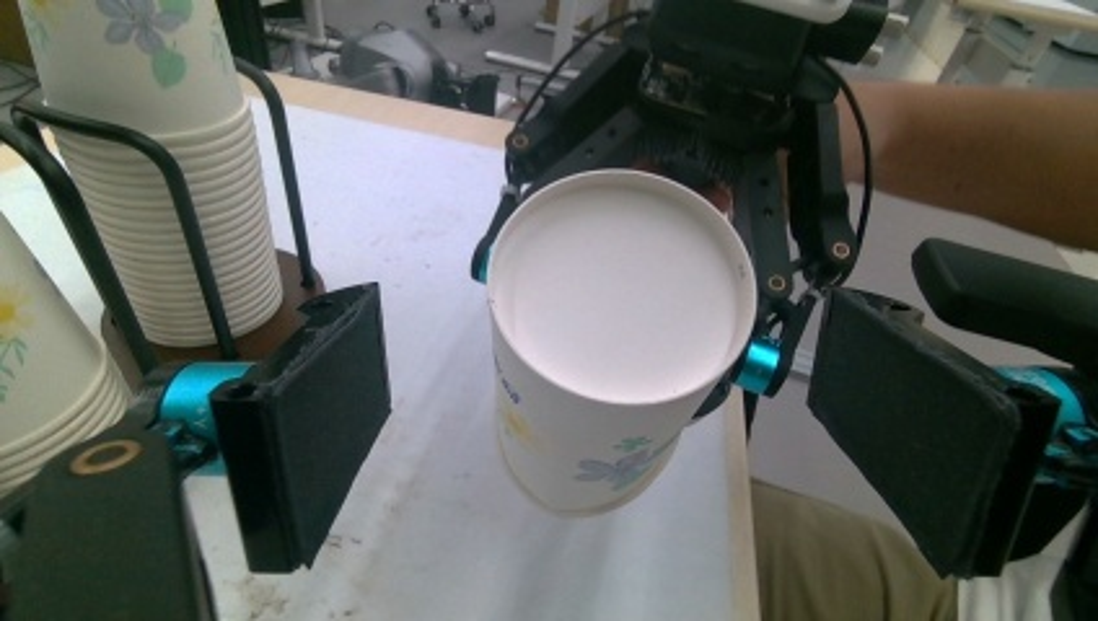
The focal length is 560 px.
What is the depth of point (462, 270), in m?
0.379
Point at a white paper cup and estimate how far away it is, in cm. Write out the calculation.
Location: (622, 278)
Edge pixels: (494, 350), (750, 331)
Size in pixels = sqrt((750 - 494)**2 + (350 - 331)**2) = 257 px
True size ~ 5.0 cm
Depth = focal length * true size / size in pixels = 560 * 5.0 / 257 = 10.9 cm
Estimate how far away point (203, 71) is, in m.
0.212
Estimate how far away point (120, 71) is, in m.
0.195
